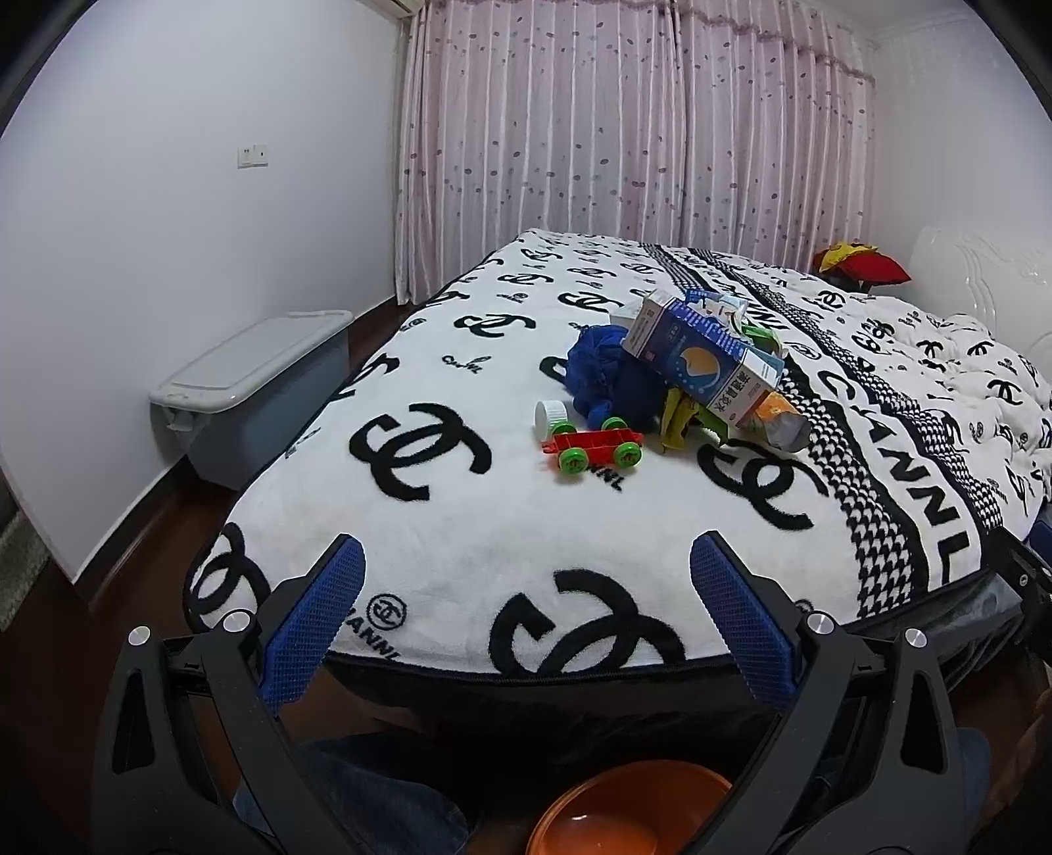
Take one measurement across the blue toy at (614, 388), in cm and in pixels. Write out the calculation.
True size ≈ 9.5 cm
Edges: (578, 338), (645, 432)
Size in the image = √((645 − 578)² + (432 − 338)²) = 115 px
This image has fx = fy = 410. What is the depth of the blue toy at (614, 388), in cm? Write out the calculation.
Distance = focal length × true size ÷ size in the image = 410 × 9.5 ÷ 115 = 33.9 cm
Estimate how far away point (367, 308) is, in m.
2.13
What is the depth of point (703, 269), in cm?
111.1
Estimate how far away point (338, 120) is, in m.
1.36
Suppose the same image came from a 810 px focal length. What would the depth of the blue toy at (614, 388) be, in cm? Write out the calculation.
Distance = focal length × true size ÷ size in the image = 810 × 9.5 ÷ 115 = 66.9 cm
